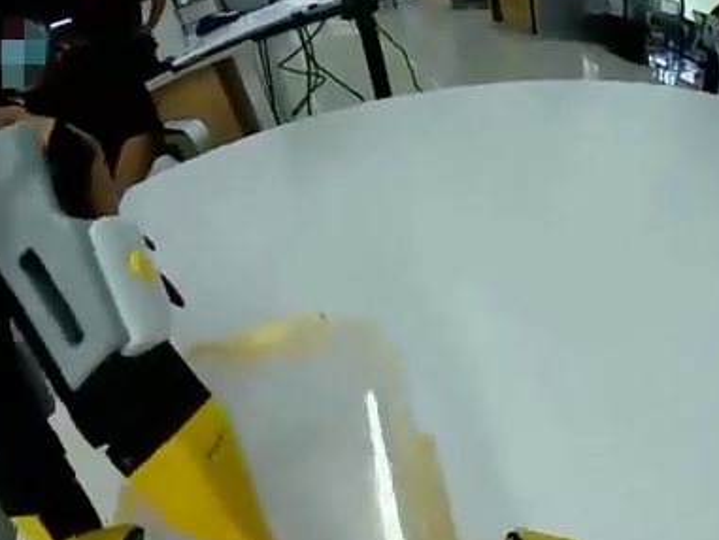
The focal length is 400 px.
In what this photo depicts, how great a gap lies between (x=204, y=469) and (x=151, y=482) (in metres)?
0.013

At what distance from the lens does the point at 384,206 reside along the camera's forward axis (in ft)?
1.092

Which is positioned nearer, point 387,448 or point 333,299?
point 387,448

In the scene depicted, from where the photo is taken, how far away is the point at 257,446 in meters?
0.196

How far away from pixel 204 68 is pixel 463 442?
170.7 cm

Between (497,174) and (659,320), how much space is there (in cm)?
19.2

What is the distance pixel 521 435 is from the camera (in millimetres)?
176

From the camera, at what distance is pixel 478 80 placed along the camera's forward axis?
8.757ft

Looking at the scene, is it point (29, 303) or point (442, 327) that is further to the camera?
point (442, 327)

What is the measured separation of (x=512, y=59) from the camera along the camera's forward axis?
3.037 meters

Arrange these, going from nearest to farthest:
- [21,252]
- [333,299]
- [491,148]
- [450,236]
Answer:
1. [21,252]
2. [333,299]
3. [450,236]
4. [491,148]

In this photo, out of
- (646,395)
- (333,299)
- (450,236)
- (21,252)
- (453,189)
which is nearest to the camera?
(21,252)

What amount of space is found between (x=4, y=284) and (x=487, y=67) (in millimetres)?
3526

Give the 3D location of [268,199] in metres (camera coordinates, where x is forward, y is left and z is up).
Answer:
(0.380, 0.087, 0.071)

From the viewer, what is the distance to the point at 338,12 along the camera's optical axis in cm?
55.3

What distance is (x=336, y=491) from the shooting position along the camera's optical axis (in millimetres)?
172

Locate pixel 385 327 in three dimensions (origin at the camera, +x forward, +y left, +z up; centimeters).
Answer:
(24.2, -1.6, -3.5)

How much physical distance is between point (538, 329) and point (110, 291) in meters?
0.220

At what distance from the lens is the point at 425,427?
0.622ft

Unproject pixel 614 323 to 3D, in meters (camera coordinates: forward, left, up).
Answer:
(0.213, -0.162, -0.026)

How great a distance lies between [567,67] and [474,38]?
3.901 ft

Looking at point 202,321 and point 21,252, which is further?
point 202,321

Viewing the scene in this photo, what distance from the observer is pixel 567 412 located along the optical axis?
180mm
